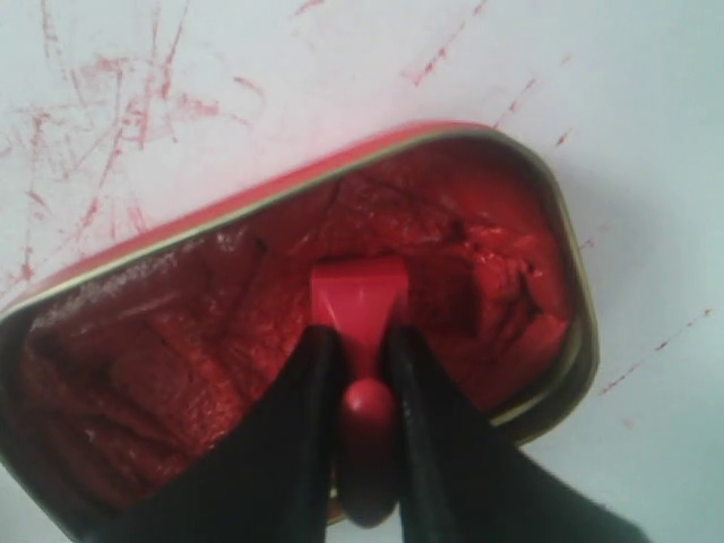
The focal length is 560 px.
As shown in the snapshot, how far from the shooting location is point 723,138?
0.137 m

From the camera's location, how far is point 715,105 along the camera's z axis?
13.3 centimetres

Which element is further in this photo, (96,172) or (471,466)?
(96,172)

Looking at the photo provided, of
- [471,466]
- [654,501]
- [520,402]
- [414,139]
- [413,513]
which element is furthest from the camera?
[654,501]

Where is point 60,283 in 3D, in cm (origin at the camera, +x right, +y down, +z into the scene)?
(-6.3, 0.7, 11.8)

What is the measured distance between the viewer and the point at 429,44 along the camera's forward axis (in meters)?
0.119

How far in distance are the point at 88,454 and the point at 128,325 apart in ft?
0.112

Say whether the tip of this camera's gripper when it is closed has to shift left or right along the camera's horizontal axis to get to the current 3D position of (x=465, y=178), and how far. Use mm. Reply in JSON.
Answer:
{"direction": "right", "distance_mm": 21}

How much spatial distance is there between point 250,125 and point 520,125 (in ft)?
0.200

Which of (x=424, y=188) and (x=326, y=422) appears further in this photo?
(x=424, y=188)

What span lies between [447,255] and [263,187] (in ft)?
0.150

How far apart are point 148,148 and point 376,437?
2.97 inches

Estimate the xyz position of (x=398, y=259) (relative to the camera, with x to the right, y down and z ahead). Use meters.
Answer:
(0.009, 0.002, 0.127)

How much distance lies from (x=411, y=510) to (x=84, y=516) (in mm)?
84

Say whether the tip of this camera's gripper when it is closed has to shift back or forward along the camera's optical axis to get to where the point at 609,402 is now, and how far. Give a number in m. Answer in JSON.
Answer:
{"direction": "forward", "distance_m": 0.043}

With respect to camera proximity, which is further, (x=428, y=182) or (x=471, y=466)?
(x=428, y=182)

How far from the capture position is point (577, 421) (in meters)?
0.165

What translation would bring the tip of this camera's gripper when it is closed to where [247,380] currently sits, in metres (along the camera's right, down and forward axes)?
(-0.029, -0.001, 0.017)

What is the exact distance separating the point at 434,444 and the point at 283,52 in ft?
0.269

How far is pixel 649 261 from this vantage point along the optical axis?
14.7 cm

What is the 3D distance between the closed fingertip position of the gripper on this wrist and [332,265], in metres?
0.031

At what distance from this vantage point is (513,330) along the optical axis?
138mm

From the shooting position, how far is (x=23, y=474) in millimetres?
125

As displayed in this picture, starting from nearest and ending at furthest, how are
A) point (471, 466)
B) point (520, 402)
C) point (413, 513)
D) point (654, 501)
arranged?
point (471, 466) → point (413, 513) → point (520, 402) → point (654, 501)

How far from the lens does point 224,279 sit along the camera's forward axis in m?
0.125

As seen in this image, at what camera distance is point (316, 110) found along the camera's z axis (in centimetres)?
12.1

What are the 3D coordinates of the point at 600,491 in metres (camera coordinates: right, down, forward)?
(0.075, 0.076, 0.176)
